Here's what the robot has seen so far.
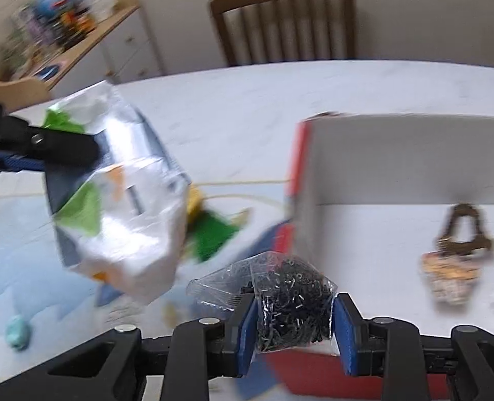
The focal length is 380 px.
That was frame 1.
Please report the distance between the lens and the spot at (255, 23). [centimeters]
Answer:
114.0
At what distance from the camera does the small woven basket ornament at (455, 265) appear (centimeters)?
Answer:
27.6
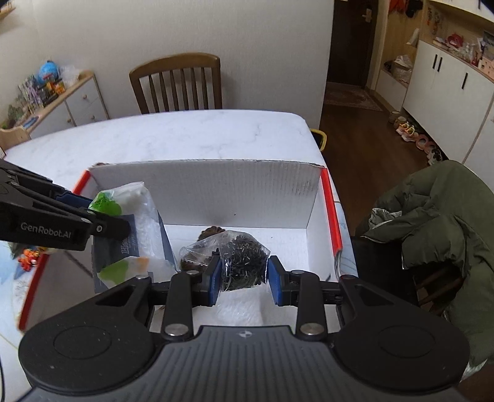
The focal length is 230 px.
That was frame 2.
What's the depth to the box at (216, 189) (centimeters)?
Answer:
25.1
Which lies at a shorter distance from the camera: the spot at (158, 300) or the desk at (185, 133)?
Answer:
spot at (158, 300)
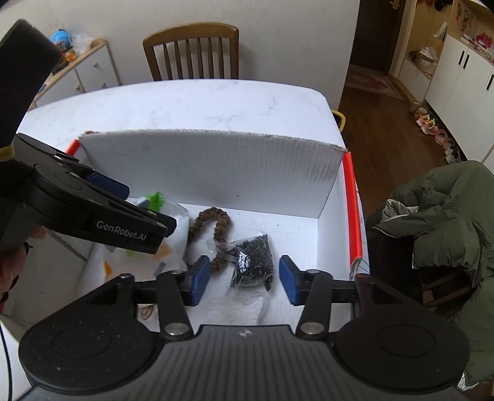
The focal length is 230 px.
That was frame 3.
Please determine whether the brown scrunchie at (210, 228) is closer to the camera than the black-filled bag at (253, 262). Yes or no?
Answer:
no
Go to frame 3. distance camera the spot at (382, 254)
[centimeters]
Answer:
53.3
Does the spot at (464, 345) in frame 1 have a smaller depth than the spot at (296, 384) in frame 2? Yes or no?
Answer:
no
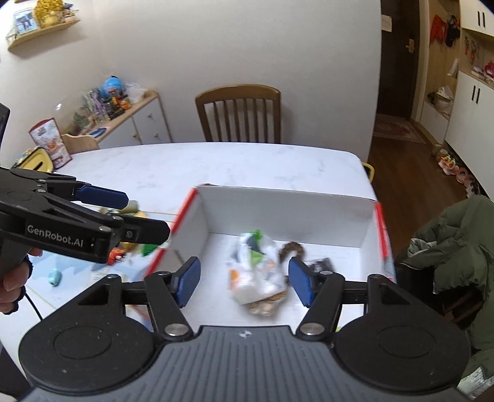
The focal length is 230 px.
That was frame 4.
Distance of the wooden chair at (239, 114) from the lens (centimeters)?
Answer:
117.9
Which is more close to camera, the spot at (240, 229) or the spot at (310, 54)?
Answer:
spot at (240, 229)
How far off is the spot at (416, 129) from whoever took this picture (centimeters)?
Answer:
212.3
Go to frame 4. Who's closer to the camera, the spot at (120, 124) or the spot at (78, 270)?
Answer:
spot at (78, 270)
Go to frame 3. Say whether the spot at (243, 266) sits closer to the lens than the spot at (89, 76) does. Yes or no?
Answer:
yes
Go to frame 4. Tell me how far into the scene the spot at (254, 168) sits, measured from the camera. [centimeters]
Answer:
55.3
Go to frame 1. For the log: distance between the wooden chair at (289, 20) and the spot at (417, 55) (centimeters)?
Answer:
46.9
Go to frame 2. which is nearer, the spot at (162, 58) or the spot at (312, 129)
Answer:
spot at (162, 58)
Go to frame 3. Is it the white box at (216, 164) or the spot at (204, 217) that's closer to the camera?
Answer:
white box at (216, 164)
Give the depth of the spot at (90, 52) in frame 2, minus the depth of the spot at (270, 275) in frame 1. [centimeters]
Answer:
68.2
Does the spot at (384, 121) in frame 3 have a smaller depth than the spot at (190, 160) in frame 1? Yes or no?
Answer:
no
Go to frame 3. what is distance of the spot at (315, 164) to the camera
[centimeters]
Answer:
18.9
